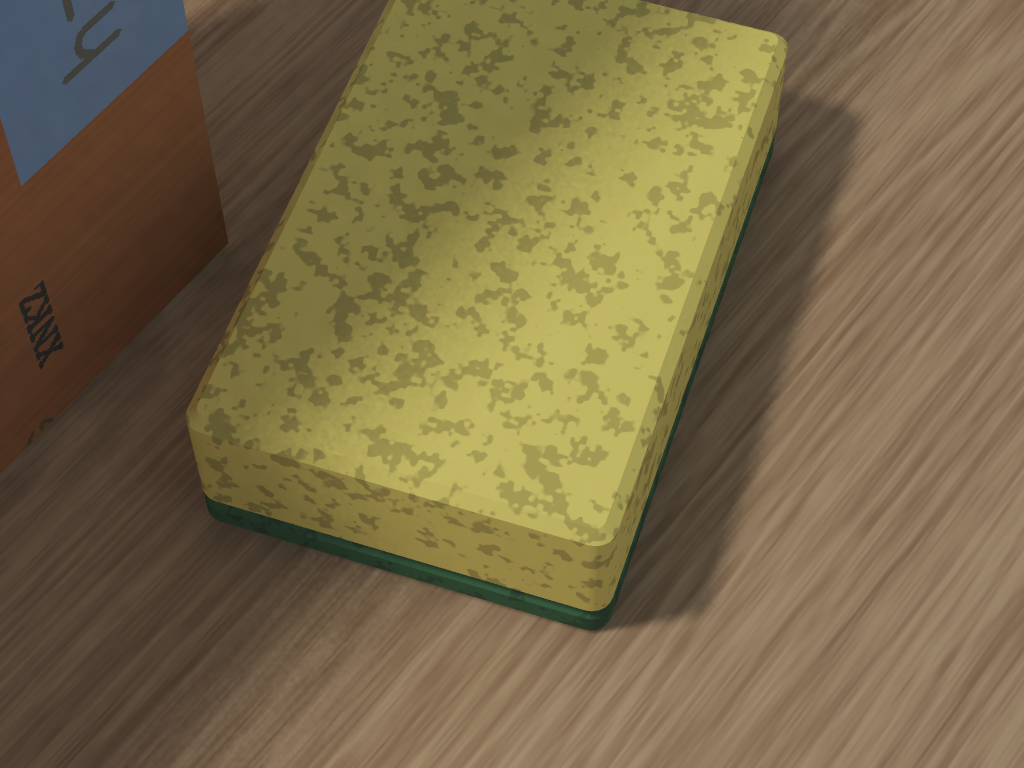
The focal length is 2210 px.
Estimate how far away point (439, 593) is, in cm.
37.6
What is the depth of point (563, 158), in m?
0.386
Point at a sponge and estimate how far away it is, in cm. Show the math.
Pixel: (494, 295)
Edge pixels: (288, 204), (703, 348)
Size in pixels = √((703 - 288)² + (348 - 204)²) = 439 px
Actual size ≈ 7.7 cm
Depth = focal length · actual size / size in pixels = 2210 · 7.7 / 439 = 38.8 cm
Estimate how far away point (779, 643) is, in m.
0.370
